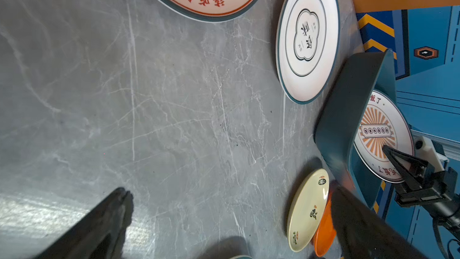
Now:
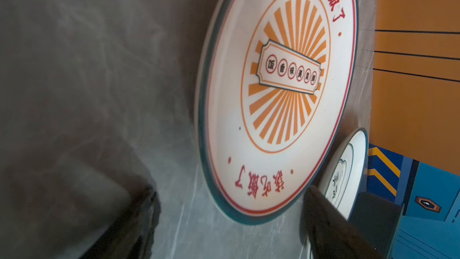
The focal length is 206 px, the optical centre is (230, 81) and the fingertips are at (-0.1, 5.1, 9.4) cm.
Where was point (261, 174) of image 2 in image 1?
out of view
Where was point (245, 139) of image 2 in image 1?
out of view
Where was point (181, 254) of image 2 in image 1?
[142, 45]
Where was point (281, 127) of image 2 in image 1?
out of view
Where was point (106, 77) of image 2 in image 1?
out of view
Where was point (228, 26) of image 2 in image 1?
out of view
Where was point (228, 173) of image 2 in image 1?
out of view
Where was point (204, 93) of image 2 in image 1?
out of view
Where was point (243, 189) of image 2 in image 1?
out of view
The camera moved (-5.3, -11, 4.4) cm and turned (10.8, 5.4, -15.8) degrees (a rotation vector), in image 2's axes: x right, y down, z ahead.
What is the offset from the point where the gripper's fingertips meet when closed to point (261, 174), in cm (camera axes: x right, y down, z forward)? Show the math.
Same point in image 1: out of view, so can't triangulate
Estimated depth ≈ 14.6 cm
Right of the camera ≈ 2.2 cm
Down from the camera ≈ 6.1 cm
From the fingertips = (right, down, depth) − fingertips = (2.2, 6.1, 14.6) − (-0.1, 5.1, 9.4) = (2.3, 1.0, 5.2) cm
If I closed now, would that point be between the fingertips? no
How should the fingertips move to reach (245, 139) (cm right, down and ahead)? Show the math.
Same point in image 1: out of view, so can't triangulate
Estimated depth ≈ 13.0 cm
Right of the camera ≈ 1.0 cm
Down from the camera ≈ 3.4 cm
From the fingertips = (right, down, depth) − fingertips = (1.0, 3.4, 13.0) − (-0.1, 5.1, 9.4) = (1.1, -1.7, 3.6) cm
If I closed now, would that point be between the fingertips? no
